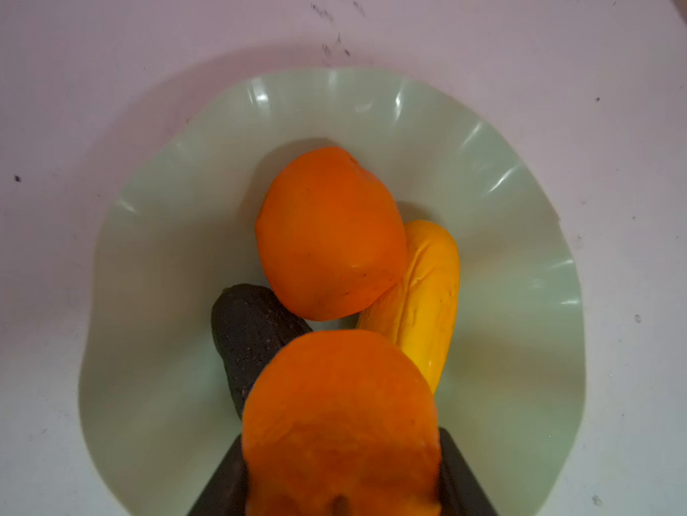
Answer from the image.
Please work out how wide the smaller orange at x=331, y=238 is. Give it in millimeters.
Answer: 64 mm
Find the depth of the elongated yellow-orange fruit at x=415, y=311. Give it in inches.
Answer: 7 in
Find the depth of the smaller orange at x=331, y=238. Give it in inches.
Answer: 5 in
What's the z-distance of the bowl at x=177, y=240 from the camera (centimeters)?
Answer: 15 cm
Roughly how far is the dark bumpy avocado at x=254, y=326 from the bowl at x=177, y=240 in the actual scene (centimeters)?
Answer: 5 cm
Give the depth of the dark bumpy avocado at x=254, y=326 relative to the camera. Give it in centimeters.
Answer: 16 cm
